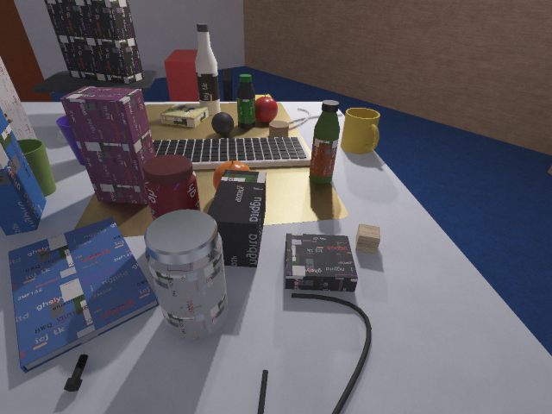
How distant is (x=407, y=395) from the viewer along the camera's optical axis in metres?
0.294

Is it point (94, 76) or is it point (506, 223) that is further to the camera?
point (506, 223)

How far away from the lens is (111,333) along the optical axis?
0.336 metres

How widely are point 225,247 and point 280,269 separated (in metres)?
0.082

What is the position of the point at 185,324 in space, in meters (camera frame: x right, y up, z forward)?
(-0.092, -0.120, 0.310)

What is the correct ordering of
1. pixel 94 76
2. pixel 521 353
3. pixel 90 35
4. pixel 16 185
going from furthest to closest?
pixel 94 76 → pixel 90 35 → pixel 16 185 → pixel 521 353

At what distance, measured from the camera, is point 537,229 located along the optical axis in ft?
5.292

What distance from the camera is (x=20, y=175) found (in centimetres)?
45.1

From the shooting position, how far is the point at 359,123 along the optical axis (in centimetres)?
68.5

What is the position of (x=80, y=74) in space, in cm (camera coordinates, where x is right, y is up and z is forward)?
(-49.5, 33.5, 77.3)

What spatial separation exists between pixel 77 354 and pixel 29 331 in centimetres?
5.8

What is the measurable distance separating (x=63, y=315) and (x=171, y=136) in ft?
1.727

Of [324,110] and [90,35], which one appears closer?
[324,110]

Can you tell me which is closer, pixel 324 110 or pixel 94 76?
pixel 324 110

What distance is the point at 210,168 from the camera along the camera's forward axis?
63.9 centimetres

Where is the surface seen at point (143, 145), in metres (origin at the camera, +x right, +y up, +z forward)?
(-0.216, 0.101, 0.498)

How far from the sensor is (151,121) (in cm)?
85.4

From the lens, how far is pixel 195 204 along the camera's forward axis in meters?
0.415

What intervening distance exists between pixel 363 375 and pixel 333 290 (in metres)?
0.106

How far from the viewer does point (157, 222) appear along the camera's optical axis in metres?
0.288

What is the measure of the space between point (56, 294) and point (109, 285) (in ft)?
0.187

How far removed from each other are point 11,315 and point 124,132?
0.884 feet

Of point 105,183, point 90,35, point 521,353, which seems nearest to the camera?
point 521,353
